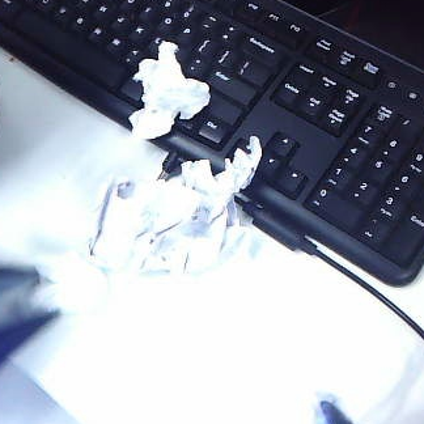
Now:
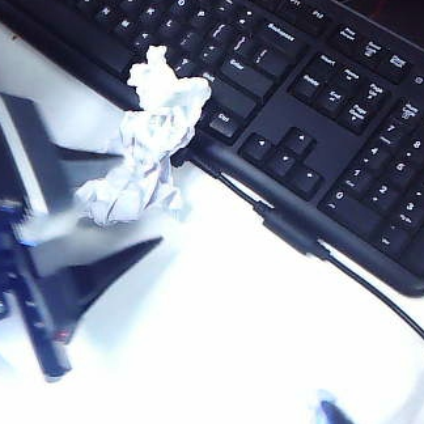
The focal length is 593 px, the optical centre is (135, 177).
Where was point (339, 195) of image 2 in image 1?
[323, 193]
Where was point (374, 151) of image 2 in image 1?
[354, 151]
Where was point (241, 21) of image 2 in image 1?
[224, 36]
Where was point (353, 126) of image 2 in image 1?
[333, 128]
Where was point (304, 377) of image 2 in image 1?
[298, 366]
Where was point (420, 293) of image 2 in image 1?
[404, 282]
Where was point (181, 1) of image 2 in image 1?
[168, 20]
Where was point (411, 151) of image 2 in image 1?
[388, 149]
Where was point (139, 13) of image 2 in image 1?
[129, 32]
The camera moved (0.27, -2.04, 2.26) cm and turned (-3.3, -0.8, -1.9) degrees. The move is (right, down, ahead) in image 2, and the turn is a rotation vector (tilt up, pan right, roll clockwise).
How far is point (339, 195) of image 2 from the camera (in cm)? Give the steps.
Same point in image 1: (323, 193)
Lens distortion: small
Without the rotation = (323, 193) rotated by (3.3, 0.8, 1.9) degrees = (332, 165)
Shift in y = 165 - 195 = -30 px
Pixels from centre = 165 - 177 = -12 px
Depth = (focal length * move down - pixels from centre * move ahead) / shift = (593 * (-2.04) - (-12) * 2.26) / (-30) = (-1209.72 - (-27.12)) / (-30) = -1182.6 / (-30) = 39.4 cm
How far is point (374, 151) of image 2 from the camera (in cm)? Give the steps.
Same point in image 1: (354, 151)
Lens distortion: small
Without the rotation = (354, 151) rotated by (3.3, 0.8, 1.9) degrees = (366, 124)
Shift in y = 124 - 151 = -27 px
Pixels from centre = 124 - 177 = -53 px
Depth = (focal length * move down - pixels from centre * move ahead) / shift = (593 * (-2.04) - (-53) * 2.26) / (-27) = (-1209.72 - (-119.78)) / (-27) = -1089.94 / (-27) = 40.4 cm
